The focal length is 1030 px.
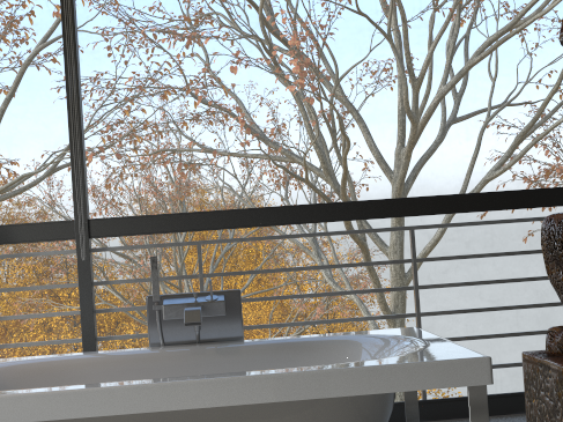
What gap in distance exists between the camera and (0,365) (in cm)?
402

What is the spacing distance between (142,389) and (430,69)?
15303mm

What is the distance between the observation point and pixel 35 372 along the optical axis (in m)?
4.04

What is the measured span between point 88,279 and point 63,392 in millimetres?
1928

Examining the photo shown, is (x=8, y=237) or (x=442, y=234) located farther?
(x=442, y=234)

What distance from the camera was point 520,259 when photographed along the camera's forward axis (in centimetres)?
679

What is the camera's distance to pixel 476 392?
2997 millimetres

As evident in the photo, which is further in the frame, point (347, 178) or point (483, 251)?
point (347, 178)

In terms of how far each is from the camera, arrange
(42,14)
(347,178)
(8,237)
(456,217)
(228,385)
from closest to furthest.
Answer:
(228,385)
(8,237)
(456,217)
(42,14)
(347,178)

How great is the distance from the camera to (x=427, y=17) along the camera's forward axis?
7109mm

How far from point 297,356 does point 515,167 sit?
10.7 feet

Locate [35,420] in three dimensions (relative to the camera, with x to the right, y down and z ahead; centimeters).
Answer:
(-70, 60, 295)

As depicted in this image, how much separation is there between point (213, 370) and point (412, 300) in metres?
2.79

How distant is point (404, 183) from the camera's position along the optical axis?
17.7 m

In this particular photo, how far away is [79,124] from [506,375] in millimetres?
3318

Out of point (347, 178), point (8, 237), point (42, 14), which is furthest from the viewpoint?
point (347, 178)

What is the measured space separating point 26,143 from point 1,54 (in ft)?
2.21

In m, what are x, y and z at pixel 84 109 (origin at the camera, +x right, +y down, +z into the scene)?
(-1.27, -0.66, 6.70)

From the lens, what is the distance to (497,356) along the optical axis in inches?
262

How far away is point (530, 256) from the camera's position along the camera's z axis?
6725 mm

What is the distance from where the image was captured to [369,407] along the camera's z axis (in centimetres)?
330

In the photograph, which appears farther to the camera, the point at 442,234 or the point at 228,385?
the point at 442,234

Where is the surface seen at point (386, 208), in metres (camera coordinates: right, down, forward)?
(0.51, -0.01, 4.93)
